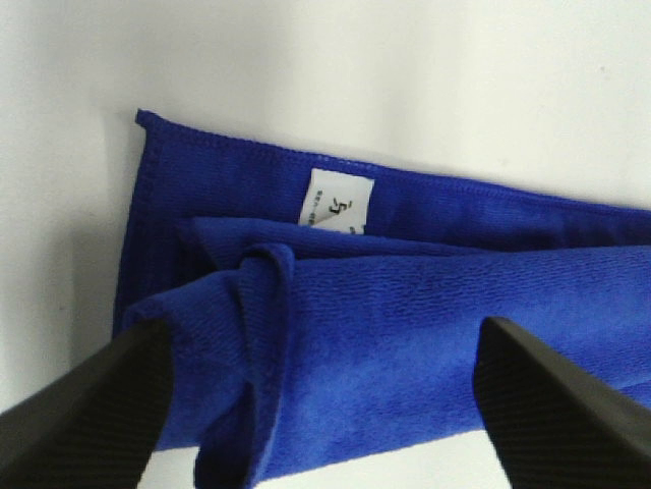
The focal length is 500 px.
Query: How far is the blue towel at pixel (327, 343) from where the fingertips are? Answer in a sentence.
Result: Distance from the claw tips to the blue towel at pixel (327, 343) is estimated at 0.013 m.
